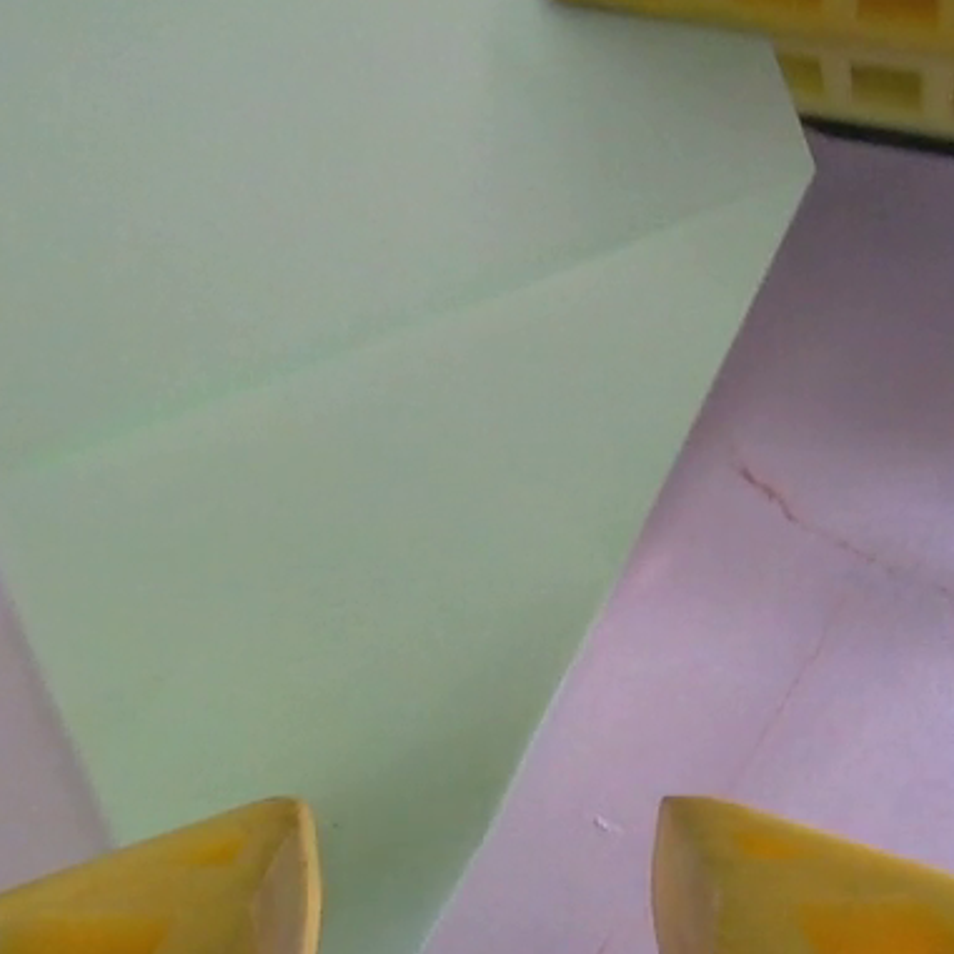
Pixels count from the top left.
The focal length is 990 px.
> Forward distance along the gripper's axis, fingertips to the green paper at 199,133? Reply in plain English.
The forward distance from the fingertips along the approach axis to the green paper at 199,133 is 2.2 in.
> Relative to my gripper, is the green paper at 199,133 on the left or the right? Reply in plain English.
With respect to the fingers, the green paper at 199,133 is located on the left.
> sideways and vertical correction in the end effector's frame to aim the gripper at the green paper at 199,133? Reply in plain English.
Aligning the claw with the green paper at 199,133 in the end effector's frame takes 1.4 in to the left and 2.3 in up.
